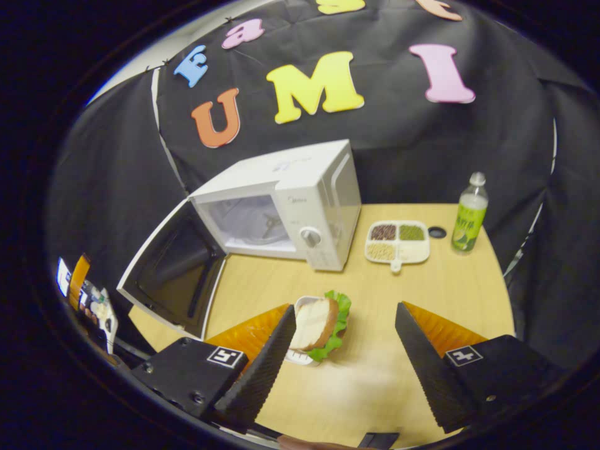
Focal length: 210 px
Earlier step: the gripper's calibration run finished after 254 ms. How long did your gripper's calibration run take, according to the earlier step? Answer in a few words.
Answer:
254 ms
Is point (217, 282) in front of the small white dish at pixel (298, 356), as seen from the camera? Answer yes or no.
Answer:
no
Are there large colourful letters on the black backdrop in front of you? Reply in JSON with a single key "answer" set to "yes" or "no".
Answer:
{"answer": "yes"}
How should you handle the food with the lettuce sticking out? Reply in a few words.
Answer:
Grip it gently, without squashing it.
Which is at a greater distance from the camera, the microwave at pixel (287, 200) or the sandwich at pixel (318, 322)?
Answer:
I think the microwave.
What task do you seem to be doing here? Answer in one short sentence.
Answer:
I seem to be getting ready to heat a sandwich in the microwave.
